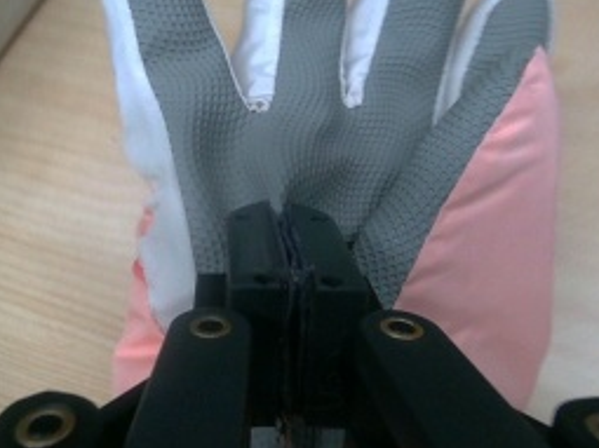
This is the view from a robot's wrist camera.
Input: What is the depth value of the spot at pixel [66, 224]? Measure in millimetres. Number only.
Output: 207
Input: What is the depth value of the grey textured palm at [339, 120]? Measure in millimetres. Number only.
Output: 143
Input: What is the depth value of the spot at pixel [172, 134]? Measure in millimetres. Number only.
Output: 118
Input: What is the depth value of the spot at pixel [351, 66]? Measure in millimetres. Number only.
Output: 153
Input: What is the depth value of the spot at pixel [402, 191]? Measure in millimetres. Number only.
Output: 143
Input: What is the depth value of the spot at pixel [468, 52]? Measure in millimetres. Number only.
Output: 159
